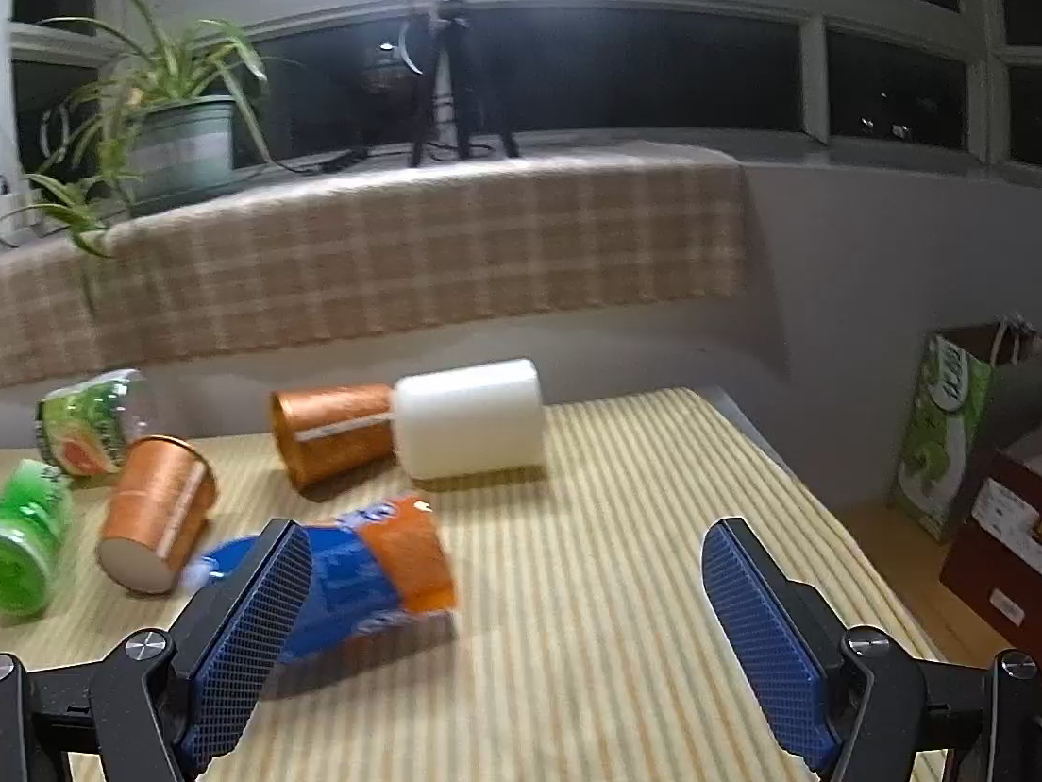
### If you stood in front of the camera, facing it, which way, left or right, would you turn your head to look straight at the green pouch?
right

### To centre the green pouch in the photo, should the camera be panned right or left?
left

